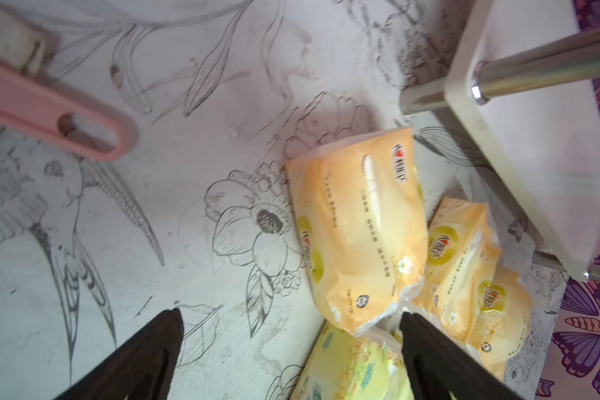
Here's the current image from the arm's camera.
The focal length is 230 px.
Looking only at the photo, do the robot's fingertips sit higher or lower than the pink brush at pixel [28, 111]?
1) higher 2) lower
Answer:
2
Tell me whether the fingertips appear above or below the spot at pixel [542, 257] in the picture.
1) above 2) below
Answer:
2
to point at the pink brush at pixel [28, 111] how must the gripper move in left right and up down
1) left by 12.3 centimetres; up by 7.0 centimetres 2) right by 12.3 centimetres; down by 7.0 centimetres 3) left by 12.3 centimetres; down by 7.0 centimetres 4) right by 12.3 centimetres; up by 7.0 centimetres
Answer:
1
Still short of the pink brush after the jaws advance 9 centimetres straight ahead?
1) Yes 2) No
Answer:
2
